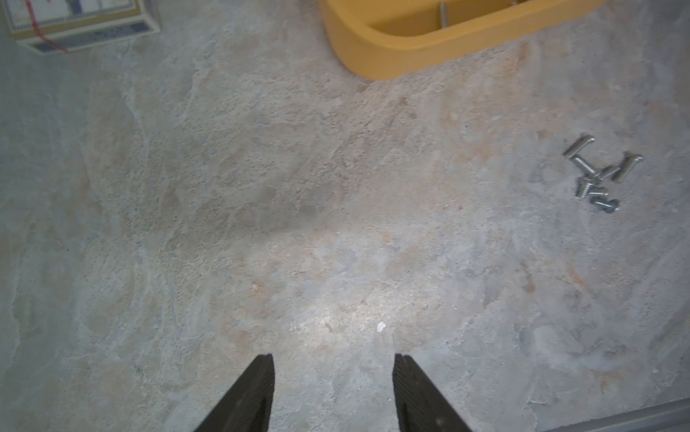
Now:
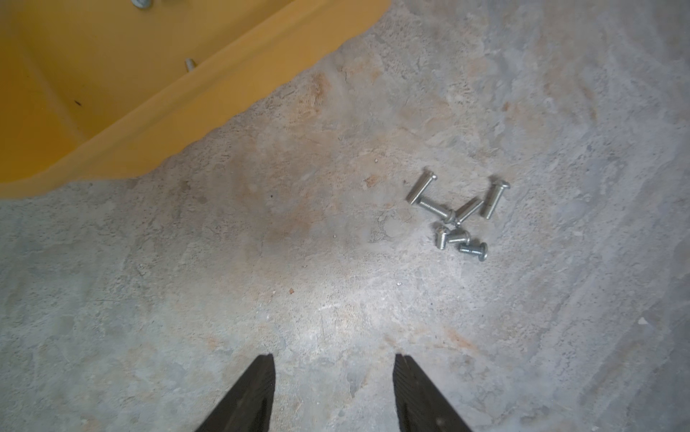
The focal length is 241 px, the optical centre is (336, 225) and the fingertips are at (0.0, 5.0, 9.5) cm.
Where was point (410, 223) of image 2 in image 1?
[562, 173]
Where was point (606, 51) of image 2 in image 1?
out of view
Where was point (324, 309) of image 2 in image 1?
[481, 228]
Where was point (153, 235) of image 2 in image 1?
[366, 135]
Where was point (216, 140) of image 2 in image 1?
[437, 71]
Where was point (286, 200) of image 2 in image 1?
[476, 132]
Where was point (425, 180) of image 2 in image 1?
[582, 142]
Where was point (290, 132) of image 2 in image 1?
[494, 80]
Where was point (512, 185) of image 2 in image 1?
[638, 162]
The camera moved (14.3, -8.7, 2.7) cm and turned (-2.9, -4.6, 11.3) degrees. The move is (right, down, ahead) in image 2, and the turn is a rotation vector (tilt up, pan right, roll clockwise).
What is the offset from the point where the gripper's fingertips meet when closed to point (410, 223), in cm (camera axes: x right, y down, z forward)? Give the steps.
Match in image 1: (562, 173)
Lens distortion: small
Without the rotation = (562, 173) rotated by (2.9, 4.6, -11.3) degrees = (588, 105)
Disparity in x = 588 − 410 = 178 px
Pixels from centre = 588 − 336 = 252 px
Depth = (focal length × move right − pixels from centre × move ahead) ÷ disparity = (241 × 14.3 − 252 × 2.7) ÷ 178 = (3446.3 − 680.4) ÷ 178 = 2765.9 ÷ 178 = 15.5 cm
Right of the camera = (x − centre x) × depth ÷ focal length = (410 − 336) × 15.5 ÷ 241 = 4.8 cm
Down from the camera = (y − centre y) × depth ÷ focal length = (223 − 225) × 15.5 ÷ 241 = -0.1 cm
Offset = (right, down, depth) − fingertips = (4.8, -0.1, 15.5) − (0.0, 5.0, 9.5) = (4.8, -5.1, 6.0) cm
Is that point where the fingertips would close? no
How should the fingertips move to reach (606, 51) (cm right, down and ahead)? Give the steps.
Match in image 1: out of view, so can't triangulate
Depth by eye ≈ 14.1 cm
Right of the camera ≈ 15.8 cm
Down from the camera ≈ -9.5 cm
Offset = (right, down, depth) − fingertips = (15.8, -9.5, 14.1) − (0.0, 5.0, 9.5) = (15.8, -14.5, 4.6) cm
Is that point where the fingertips would close? no
